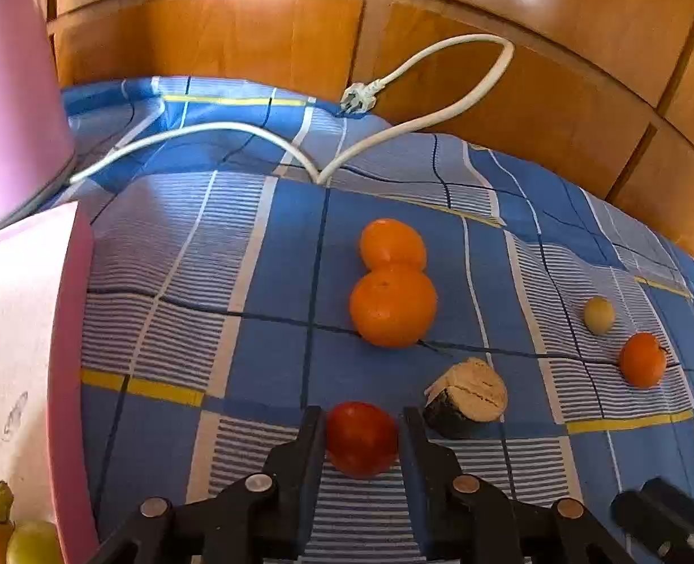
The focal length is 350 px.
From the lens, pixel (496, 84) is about 312 millimetres away.
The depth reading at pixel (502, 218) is 258 millimetres.
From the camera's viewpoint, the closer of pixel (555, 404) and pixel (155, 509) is pixel (155, 509).
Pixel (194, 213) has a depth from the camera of 202 millimetres.
